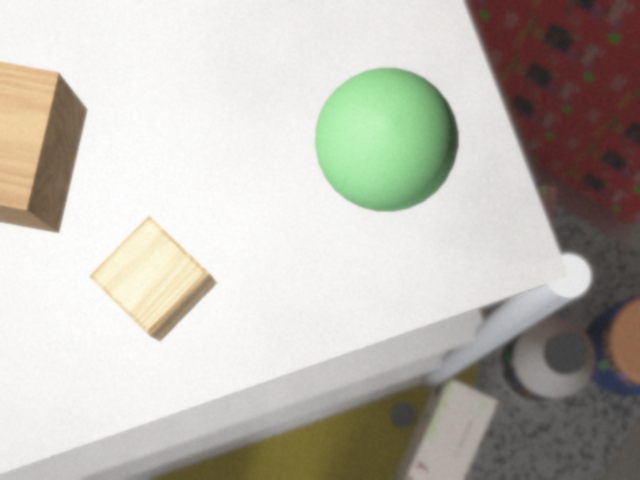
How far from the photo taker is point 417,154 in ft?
1.150

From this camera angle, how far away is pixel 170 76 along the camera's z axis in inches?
15.61

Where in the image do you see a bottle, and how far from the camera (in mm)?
(547, 361), 878 mm

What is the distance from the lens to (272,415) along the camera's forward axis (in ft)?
2.661

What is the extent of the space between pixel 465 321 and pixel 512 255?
21.8 centimetres

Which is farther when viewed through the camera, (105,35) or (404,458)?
(404,458)

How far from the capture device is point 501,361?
40.00 inches

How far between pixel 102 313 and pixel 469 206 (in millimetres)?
118

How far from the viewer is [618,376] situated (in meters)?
0.939

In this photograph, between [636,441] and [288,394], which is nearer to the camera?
[288,394]

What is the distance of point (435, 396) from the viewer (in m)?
0.952

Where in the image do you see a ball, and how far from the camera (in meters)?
[386,139], 0.348 meters

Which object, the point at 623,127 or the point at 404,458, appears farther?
the point at 623,127

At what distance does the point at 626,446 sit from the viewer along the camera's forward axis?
1.948m

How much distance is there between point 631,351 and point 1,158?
66.3 centimetres

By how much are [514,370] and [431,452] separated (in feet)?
0.402

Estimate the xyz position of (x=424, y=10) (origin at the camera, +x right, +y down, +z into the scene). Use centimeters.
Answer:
(3.3, -7.3, 39.8)

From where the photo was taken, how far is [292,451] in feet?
3.374

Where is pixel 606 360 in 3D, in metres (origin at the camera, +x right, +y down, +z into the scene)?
(0.217, 0.091, 0.943)
